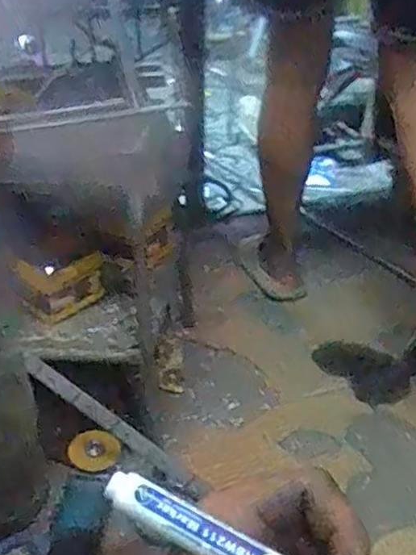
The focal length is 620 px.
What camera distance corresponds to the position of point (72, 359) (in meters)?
0.853

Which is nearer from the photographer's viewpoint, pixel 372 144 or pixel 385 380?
pixel 385 380

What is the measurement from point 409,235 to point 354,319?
34.8 cm

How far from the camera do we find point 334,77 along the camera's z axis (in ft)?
8.161

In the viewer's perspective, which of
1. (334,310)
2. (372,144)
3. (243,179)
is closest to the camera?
(334,310)

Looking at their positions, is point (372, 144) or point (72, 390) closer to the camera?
point (72, 390)

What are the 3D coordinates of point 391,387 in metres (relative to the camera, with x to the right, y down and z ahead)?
(0.351, 0.211, 1.178)

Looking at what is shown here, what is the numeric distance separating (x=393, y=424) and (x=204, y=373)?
1.193ft

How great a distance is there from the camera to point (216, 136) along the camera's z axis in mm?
2801

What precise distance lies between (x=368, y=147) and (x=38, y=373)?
7.218ft

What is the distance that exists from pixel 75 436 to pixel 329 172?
6.632ft

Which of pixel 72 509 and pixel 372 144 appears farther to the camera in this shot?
pixel 372 144

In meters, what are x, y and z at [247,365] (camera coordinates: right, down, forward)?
(0.079, 0.177, 1.240)

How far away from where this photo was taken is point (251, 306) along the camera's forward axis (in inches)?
55.85

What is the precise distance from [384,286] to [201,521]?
152.2 centimetres

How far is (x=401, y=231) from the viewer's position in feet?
5.970

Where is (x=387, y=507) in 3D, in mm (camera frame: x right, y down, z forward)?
(274, 351, 934)

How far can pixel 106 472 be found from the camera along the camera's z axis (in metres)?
0.897

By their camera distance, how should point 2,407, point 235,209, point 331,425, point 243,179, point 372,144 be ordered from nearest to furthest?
1. point 2,407
2. point 331,425
3. point 235,209
4. point 243,179
5. point 372,144

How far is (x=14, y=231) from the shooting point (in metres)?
0.839

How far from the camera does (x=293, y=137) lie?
144.0 cm

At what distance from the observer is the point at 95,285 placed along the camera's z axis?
3.023ft

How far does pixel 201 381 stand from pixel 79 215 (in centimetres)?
46.9
